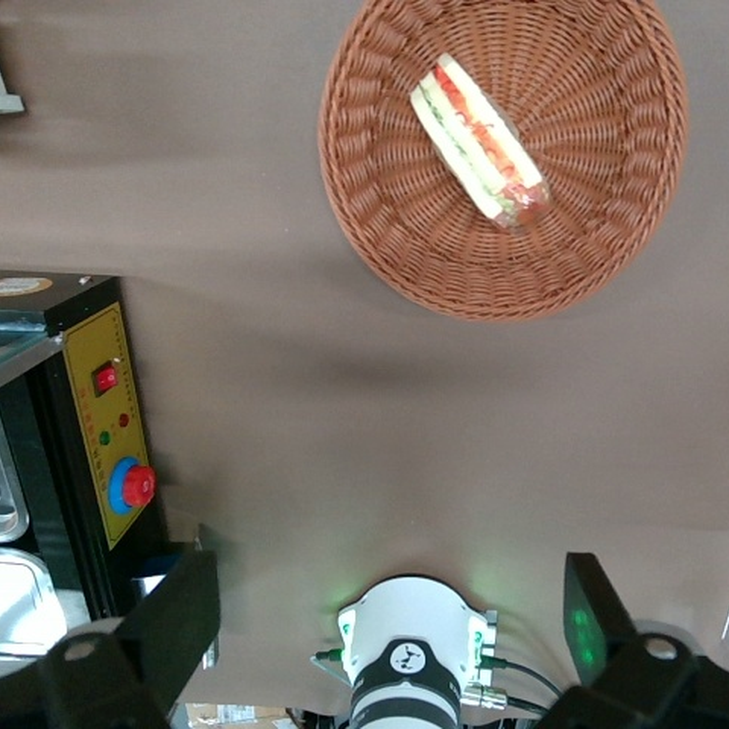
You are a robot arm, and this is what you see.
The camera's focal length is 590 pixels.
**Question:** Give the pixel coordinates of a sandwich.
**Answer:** (480, 140)

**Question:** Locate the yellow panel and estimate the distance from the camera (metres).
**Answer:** (104, 441), 0.561 meters

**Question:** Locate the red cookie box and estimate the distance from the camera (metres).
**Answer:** This photo doesn't show any red cookie box.

